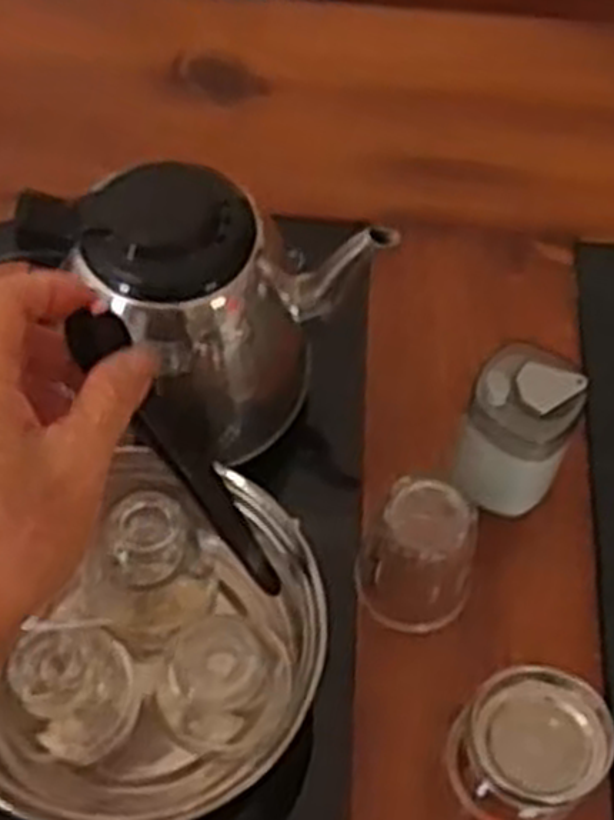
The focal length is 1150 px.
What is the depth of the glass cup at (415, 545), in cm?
55.0
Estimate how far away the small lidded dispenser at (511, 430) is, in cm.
58.4
